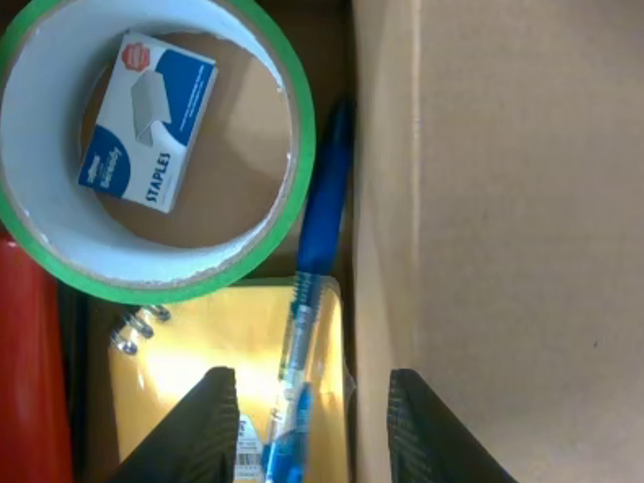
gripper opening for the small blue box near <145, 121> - 3.1 cm
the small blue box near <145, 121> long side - 5.1 cm
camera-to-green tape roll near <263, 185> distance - 18.9 cm
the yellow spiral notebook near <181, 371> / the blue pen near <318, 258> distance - 6.0 cm
